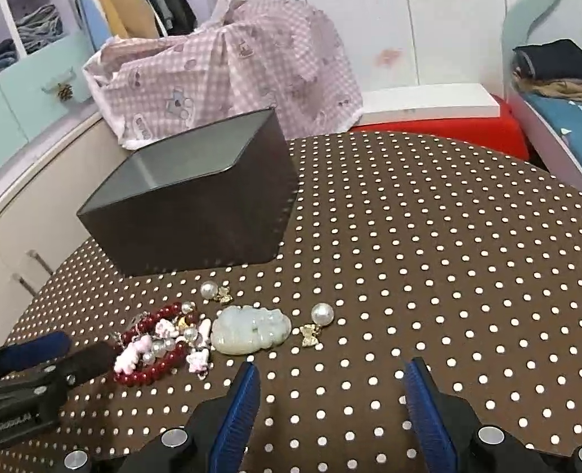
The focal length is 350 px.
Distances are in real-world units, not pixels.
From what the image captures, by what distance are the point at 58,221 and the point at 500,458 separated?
93.9 cm

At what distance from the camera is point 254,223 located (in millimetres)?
205

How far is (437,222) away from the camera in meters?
0.202

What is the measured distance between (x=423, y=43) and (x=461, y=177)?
131.9 centimetres

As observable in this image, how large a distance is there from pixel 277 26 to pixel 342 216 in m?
0.884

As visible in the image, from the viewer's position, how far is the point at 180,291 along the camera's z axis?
0.746 feet

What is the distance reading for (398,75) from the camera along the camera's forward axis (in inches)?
52.85

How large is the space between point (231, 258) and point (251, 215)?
0.038 metres

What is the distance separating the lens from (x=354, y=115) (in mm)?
1193

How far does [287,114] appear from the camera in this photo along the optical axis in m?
0.883

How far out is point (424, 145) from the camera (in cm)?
27.8

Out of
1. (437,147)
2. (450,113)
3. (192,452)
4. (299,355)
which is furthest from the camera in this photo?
(450,113)

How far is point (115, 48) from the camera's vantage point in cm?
82.1

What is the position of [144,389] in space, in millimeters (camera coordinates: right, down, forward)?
(-86, 83, 172)

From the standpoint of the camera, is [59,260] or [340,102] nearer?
[59,260]

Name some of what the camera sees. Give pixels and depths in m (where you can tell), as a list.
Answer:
- dark metal box (200,217): 0.205 m
- pale jade pendant (251,332): 0.171 m
- red bead bracelet (155,371)
- red bench (442,129)

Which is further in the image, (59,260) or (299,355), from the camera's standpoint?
(59,260)

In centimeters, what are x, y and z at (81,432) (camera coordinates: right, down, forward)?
(-13.3, 11.2, 16.0)
